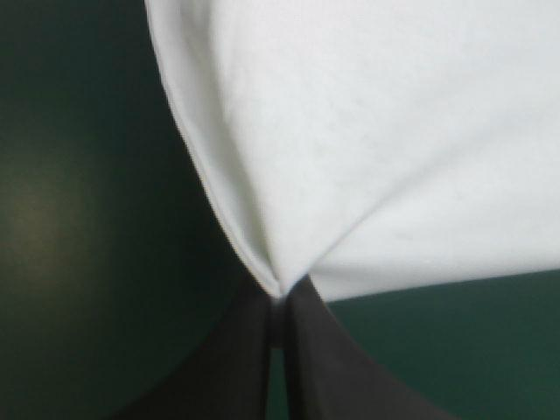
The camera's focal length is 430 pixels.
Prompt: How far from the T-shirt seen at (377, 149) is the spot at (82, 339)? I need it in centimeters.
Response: 13.5 cm

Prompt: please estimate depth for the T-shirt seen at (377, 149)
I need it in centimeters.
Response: 16.1 cm

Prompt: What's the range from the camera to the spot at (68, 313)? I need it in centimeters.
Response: 16.9 cm

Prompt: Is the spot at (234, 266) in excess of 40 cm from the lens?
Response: no

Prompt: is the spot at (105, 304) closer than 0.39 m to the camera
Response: yes

